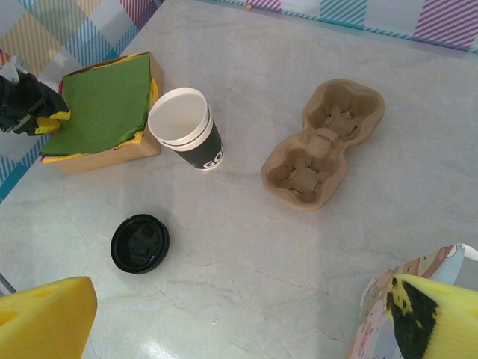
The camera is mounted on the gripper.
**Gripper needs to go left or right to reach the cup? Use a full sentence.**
To center on the cup, the arm must translate left.

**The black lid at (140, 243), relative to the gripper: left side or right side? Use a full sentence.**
With the gripper as reference, the black lid at (140, 243) sits to the left.

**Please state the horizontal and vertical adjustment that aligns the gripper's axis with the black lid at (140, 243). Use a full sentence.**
To line the gripper up with the black lid at (140, 243) in its own frame, it should move 0.155 meters to the left and 0.223 meters down.

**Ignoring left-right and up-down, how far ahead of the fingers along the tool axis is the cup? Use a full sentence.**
The forward offset of the cup from the gripper's fingertips along the approach axis is 0.361 meters.

